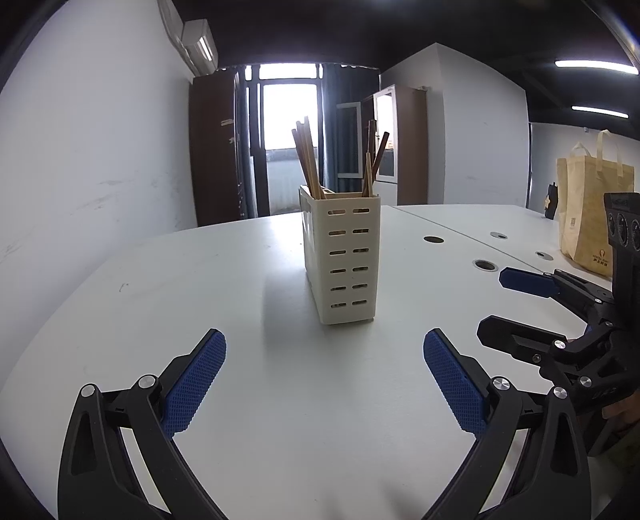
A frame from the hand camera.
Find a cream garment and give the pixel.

no cream garment visible

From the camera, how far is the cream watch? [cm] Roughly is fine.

no cream watch in view

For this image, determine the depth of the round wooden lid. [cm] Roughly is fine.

no round wooden lid in view

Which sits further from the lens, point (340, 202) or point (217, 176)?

point (217, 176)

